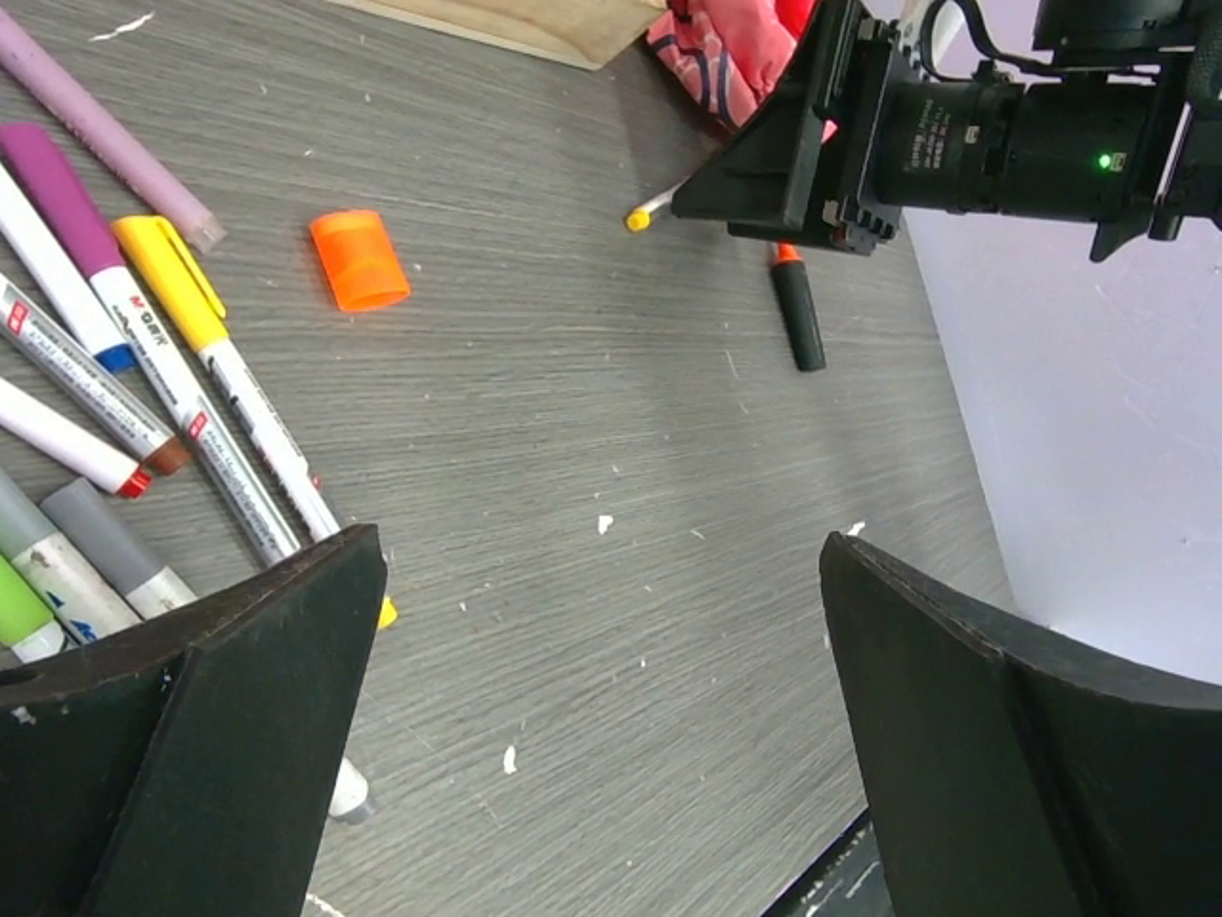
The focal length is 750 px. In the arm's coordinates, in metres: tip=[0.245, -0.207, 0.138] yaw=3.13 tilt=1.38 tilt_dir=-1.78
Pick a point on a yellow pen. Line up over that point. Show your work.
Yellow pen: pixel (155, 247)
Spot straight below the gripper: (320, 629)
Error right in the picture ≈ -0.073 m
Error up in the picture ≈ 0.095 m
Picture right, in the arm's axes = (cos(yaw), sin(yaw)) = (cos(3.13), sin(3.13)) = (-1.000, 0.012)
Picture up, in the arm's axes = (-sin(yaw), cos(yaw)) = (-0.012, -1.000)
Move = error right × picture right + error up × picture up = -0.073 × (-1.000, 0.012) + 0.095 × (-0.012, -1.000) = (0.072, -0.096) m
Goal = tip + move = (0.245, -0.207) + (0.072, -0.096) = (0.317, -0.303) m
Length of the move = √(0.072² + (-0.096)²) = 0.120 m
Lined up already (within 0.02 m)? 0.120 ≥ 0.02, so no
